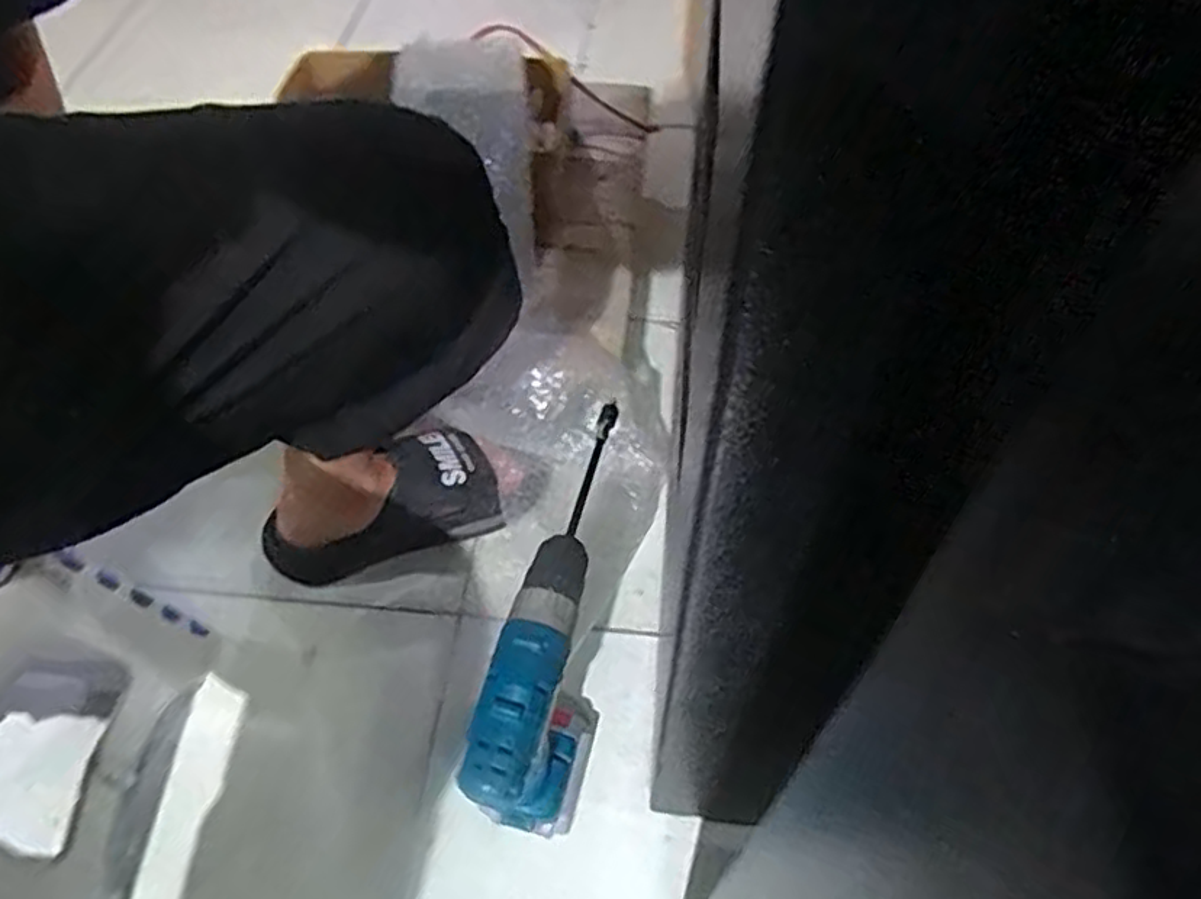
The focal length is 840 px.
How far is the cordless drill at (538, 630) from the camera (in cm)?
63.9
